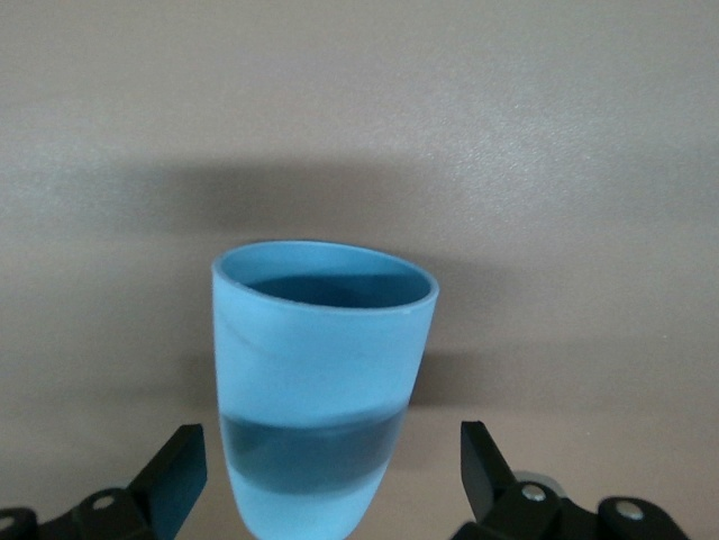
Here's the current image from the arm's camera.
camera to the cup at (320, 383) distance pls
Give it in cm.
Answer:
13.3
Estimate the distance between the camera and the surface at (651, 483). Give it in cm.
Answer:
20.6
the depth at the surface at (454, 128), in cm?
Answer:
17.6
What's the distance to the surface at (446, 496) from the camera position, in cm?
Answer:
21.2
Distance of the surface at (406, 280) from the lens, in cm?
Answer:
18.2
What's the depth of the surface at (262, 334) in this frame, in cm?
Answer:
13.1
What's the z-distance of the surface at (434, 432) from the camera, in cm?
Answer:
20.5
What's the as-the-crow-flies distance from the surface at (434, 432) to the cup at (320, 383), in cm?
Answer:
9.5
